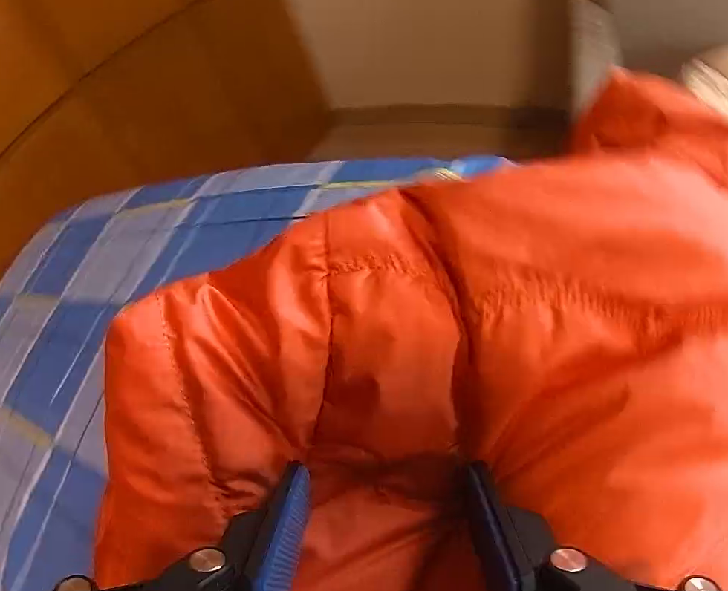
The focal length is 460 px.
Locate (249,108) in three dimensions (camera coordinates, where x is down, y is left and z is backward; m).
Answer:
(-0.547, 0.331, -1.226)

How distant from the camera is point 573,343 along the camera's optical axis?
10.6 centimetres

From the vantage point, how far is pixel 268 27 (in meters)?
1.20

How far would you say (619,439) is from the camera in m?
0.09

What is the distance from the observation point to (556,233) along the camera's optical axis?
117 millimetres

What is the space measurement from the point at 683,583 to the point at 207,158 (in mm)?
1244

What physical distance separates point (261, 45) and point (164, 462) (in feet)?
4.51

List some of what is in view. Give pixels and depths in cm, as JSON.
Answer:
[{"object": "jacket", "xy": [574, 371], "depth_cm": 10.3}]

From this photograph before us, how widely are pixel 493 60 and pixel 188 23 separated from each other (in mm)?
816

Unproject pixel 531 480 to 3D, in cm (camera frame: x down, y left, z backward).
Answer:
(4.2, -3.9, -9.5)

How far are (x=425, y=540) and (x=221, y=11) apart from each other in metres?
1.31

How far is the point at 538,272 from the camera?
113 millimetres

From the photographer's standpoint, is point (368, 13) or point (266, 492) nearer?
point (266, 492)

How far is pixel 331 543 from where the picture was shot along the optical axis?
104mm

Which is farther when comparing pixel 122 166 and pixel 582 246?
pixel 122 166

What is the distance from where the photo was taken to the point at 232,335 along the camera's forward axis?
0.379 ft

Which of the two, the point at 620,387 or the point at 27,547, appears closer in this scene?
the point at 620,387

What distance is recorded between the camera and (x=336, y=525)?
10.7 centimetres
